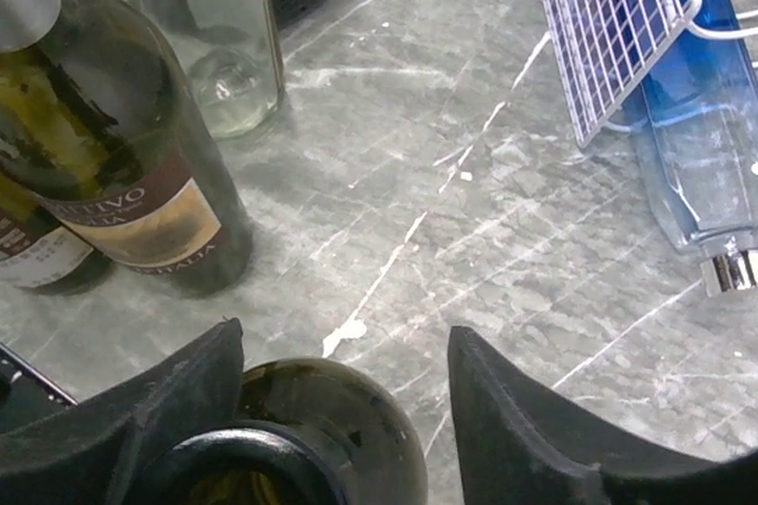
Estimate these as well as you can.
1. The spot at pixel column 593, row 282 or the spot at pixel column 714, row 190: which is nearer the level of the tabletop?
The spot at pixel column 593, row 282.
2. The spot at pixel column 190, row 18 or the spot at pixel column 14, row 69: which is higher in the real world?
The spot at pixel column 14, row 69.
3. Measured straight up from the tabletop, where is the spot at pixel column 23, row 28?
About 22.8 centimetres.
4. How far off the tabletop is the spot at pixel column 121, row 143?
About 18.4 centimetres.
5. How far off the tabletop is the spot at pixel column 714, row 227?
About 5.9 centimetres.
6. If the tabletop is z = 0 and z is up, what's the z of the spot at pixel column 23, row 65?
About 21.7 centimetres.
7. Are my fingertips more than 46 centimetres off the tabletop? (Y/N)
N.
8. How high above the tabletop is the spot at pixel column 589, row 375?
About 0.0 centimetres.
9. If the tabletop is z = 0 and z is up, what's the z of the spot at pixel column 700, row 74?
About 7.8 centimetres.
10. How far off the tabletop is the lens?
About 37.0 centimetres.
